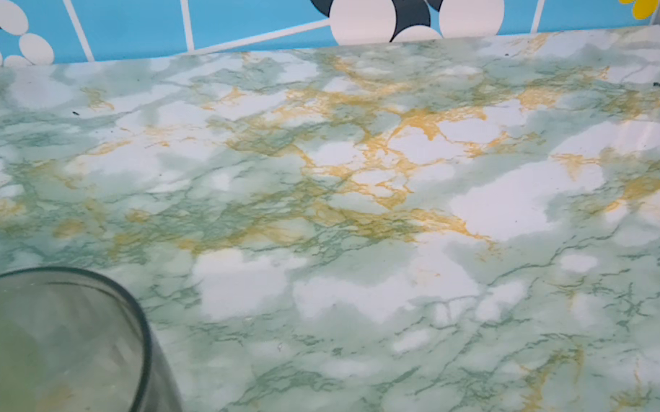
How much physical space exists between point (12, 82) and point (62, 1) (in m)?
0.08

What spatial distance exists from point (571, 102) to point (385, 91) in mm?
123

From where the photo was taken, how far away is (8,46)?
17.92 inches

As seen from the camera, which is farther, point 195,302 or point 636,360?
point 195,302

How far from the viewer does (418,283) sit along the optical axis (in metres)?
0.22

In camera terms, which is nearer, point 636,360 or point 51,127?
point 636,360

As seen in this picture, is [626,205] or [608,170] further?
[608,170]

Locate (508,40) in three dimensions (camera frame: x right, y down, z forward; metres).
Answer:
(0.141, -0.117, 0.388)

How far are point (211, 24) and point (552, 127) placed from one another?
293mm

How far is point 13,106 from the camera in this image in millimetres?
367

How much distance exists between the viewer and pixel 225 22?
0.45m

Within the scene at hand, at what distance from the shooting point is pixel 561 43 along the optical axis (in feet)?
1.25

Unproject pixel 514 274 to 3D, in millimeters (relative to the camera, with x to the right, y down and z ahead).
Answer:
(87, 30, 219)

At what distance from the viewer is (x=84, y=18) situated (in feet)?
1.46

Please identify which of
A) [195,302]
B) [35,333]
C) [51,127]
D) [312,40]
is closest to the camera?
[35,333]

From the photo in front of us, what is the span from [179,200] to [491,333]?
0.18 meters

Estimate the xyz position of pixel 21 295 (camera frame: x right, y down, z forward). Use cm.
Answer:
(-8.3, 2.4, 13.7)

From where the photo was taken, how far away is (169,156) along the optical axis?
1.015 feet

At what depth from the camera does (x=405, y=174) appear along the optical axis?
10.98 inches

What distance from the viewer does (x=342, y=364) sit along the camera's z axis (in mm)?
193

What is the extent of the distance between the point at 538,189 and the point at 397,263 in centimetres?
9.3

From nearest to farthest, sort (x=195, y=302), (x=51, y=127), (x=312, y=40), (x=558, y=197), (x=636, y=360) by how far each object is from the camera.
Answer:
(x=636, y=360) < (x=195, y=302) < (x=558, y=197) < (x=51, y=127) < (x=312, y=40)
